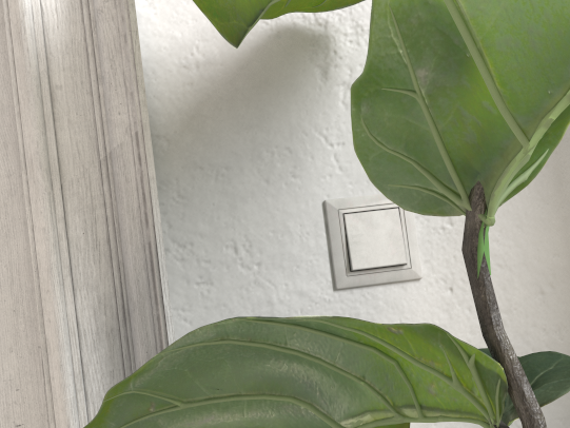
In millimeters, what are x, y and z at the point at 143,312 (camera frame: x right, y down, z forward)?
(-117, 82, 769)

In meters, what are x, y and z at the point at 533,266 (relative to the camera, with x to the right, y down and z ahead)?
(0.23, 0.05, 0.86)

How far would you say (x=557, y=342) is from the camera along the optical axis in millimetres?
857

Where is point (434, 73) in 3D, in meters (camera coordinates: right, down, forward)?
(0.07, -0.07, 0.45)

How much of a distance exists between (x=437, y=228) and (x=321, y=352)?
1.09ft

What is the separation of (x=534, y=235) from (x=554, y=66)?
18.8 inches

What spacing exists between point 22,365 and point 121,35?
294mm

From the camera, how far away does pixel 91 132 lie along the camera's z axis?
31.5 inches

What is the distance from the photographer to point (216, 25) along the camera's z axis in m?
0.77

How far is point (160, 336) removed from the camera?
76 cm

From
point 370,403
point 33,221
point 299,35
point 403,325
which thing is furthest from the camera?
point 299,35

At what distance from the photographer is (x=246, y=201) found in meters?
0.82

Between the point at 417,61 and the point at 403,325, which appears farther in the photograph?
the point at 403,325

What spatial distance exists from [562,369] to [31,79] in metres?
0.50

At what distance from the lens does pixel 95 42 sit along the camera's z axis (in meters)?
0.80

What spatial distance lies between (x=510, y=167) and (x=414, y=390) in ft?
0.47

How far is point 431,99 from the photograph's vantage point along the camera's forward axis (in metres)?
0.46

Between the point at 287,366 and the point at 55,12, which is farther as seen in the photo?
the point at 55,12

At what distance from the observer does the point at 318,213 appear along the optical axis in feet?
2.73

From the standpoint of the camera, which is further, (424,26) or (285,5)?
(285,5)

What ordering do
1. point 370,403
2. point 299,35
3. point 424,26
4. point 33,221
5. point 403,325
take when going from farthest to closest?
point 299,35, point 33,221, point 370,403, point 403,325, point 424,26

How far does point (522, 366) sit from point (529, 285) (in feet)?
1.21

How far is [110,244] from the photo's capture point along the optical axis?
0.79m
